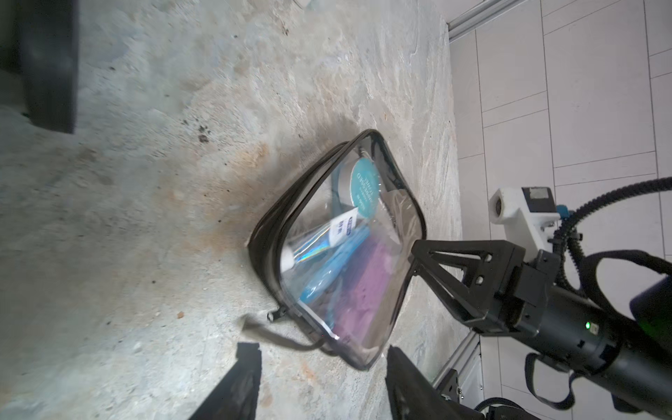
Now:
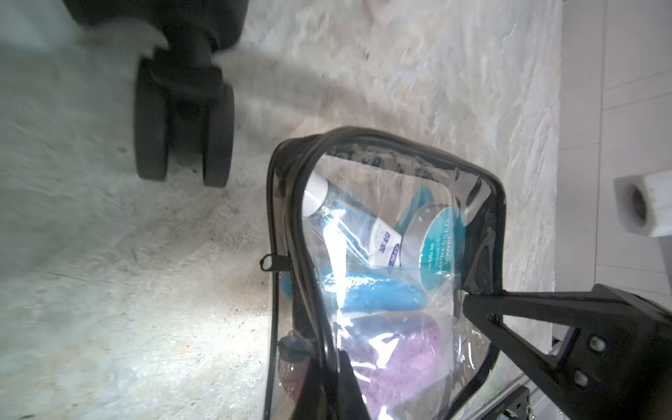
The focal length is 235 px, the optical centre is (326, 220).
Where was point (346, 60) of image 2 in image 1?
[263, 28]
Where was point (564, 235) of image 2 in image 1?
[468, 230]
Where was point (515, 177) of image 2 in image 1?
[429, 177]
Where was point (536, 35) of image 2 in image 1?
[433, 60]
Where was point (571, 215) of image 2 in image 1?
[471, 213]
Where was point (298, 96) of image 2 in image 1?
[202, 51]
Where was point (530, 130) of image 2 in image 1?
[436, 137]
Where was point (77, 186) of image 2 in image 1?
out of view
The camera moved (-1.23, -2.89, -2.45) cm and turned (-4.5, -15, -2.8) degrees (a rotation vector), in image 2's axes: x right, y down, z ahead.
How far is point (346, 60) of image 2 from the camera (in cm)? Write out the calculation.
In image 1: (263, 28)
Lens distortion: small, but non-square pixels can throw off triangulation
Depth by eye ≈ 21.2 cm
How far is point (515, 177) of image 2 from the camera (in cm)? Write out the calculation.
In image 1: (429, 177)
Lens distortion: small
Without the rotation = (429, 177) rotated by (4.5, 15, 2.8) degrees = (520, 156)
Parallax in y = 156 - 177 = -21 px
Pixels from centre = 156 - 220 = -64 px
Depth = (focal length * move down - pixels from centre * move ahead) / parallax = (235 * (-2.89) - (-64) * (-2.45)) / (-21) = (-679.15 - 156.8) / (-21) = -835.95 / (-21) = 39.8 cm
